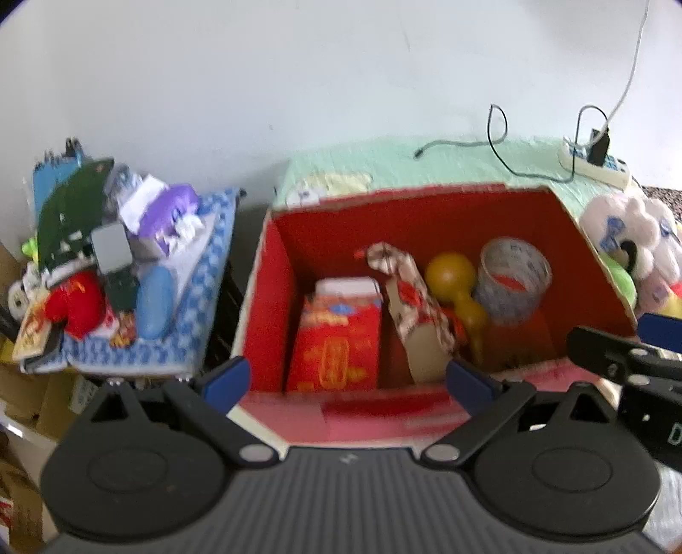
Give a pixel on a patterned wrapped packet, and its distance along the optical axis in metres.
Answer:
(414, 298), 0.310 metres

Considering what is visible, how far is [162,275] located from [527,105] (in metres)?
0.793

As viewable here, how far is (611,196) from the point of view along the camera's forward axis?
0.267 m

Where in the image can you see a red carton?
(337, 337)

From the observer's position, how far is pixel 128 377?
0.370m

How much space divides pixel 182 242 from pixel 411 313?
17.00 inches

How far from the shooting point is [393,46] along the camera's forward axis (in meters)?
0.472

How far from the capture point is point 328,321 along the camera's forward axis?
30.9cm

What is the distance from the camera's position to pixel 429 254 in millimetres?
351

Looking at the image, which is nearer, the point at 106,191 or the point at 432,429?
the point at 432,429

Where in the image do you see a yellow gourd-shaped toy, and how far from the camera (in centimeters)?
[456, 286], 31.9 centimeters

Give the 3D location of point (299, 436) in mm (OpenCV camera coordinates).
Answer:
(-47, 136, 255)

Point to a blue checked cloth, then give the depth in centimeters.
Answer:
[205, 264], 48.0 centimeters

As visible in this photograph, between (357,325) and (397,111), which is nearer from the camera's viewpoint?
(357,325)

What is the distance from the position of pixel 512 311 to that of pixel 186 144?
2.379 feet

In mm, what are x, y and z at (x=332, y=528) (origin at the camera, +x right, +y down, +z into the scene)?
(-3, 39, 39)

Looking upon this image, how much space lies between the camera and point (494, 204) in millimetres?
299

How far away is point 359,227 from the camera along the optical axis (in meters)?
0.321

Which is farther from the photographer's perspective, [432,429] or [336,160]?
[336,160]

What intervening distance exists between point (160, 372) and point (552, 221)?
1.676 feet

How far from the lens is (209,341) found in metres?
0.440
